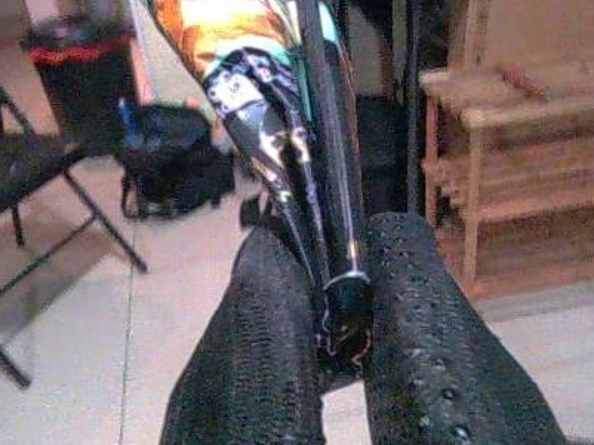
Question: From the camera's point of view, is the spot at (535, 103) or the foil wrapper at (249, 42) farther away?
Answer: The spot at (535, 103).

Question: At what distance from the camera does the spot at (408, 325) appear? Give it in mm.
Answer: 74 millimeters.

Question: What's the distance to the spot at (25, 183) from the camera position? Give it in mm.
Answer: 1111 millimeters.

Question: The spot at (320, 288) is how far from the camera? Give it in mm.
Answer: 85 millimeters.

Question: From the camera, how far is the spot at (280, 165)? Give it in mm.
Answer: 97 millimeters.

